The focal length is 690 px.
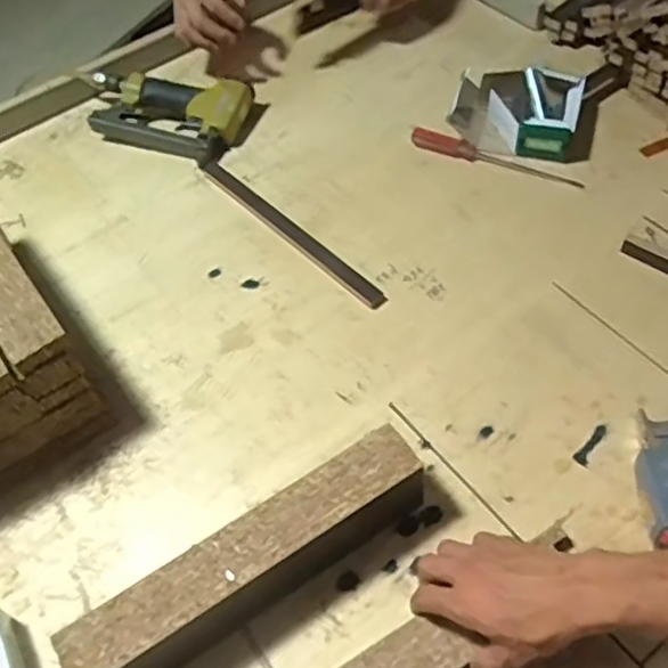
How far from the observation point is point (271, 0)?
1119 millimetres

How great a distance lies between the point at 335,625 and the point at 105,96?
76.2 cm

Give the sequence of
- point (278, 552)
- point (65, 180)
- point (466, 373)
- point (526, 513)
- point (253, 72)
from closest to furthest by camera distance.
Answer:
1. point (278, 552)
2. point (526, 513)
3. point (466, 373)
4. point (65, 180)
5. point (253, 72)

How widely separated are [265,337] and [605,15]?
64.7cm

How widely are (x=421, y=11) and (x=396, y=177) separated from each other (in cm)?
33.1

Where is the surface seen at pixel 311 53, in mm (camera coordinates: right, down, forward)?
(-33, -420, 1026)

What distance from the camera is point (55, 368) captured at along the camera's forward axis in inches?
24.08

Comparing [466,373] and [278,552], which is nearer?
[278,552]

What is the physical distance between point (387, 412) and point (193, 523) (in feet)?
0.703

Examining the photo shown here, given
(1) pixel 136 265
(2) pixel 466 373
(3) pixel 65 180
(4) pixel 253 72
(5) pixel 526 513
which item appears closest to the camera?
(5) pixel 526 513

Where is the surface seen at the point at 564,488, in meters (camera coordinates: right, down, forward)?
(0.212, 0.142, 0.629)

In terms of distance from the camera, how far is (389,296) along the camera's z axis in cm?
77.0

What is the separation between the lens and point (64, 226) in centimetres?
85.8

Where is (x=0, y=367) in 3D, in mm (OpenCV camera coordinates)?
(-281, 28, 579)

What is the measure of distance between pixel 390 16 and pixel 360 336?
550mm

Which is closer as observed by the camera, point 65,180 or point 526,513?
point 526,513

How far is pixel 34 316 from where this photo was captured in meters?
0.608

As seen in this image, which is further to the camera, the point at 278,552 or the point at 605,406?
the point at 605,406

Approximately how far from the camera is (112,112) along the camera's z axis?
925 mm

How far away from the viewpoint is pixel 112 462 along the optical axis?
67.8 centimetres

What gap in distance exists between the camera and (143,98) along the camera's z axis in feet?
3.066

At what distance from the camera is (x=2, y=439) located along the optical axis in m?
0.626

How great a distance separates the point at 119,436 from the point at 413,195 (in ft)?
1.480
